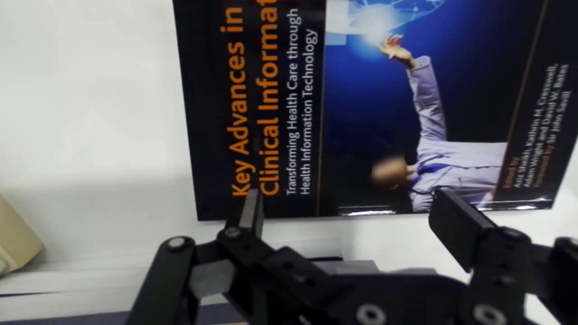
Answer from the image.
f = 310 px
What depth does the camera see the surface at 104,55 at, in centimeters? approx. 16.6 centimeters
Estimate how far the surface at 104,55 lies from the surface at 79,132 in the physical scene. (Unit: centimeters) approx. 4.8 centimeters
What's the distance from my viewpoint to the surface at 502,249, in centimeters? approx. 9.9 centimeters
So how far away from us is the surface at 460,65 in this picture, in centimeters? approx. 16.5 centimeters
How far back from the lens is the surface at 478,61, in centimeters? approx. 16.5 centimeters
Kindly provide the distance between the surface at 460,65 and the surface at 478,61. (Unit: centimeters) approx. 0.9 centimeters
Between the surface at 502,249 and the surface at 434,38, how far is it, in centimeters? approx. 11.0 centimeters
i need the depth for the surface at 434,38
(Unit: centimeters) approx. 15.9 centimeters
